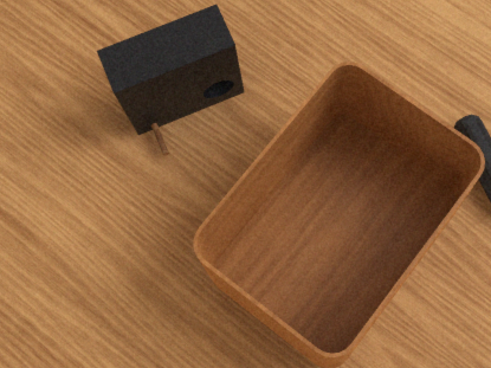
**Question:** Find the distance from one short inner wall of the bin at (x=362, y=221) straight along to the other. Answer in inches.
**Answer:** 5.8

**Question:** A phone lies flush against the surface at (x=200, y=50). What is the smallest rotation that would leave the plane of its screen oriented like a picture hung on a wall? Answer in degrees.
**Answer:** 89

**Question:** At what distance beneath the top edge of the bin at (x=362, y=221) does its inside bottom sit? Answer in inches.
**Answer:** 3.3

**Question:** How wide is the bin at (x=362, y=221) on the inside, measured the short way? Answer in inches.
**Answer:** 4.2

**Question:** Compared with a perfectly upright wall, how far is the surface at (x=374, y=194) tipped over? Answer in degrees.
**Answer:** 90

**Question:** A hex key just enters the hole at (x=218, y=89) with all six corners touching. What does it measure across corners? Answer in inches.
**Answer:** 0.9

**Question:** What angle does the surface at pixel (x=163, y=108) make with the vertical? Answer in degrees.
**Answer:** 0

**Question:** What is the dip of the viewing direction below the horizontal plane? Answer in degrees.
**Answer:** 73

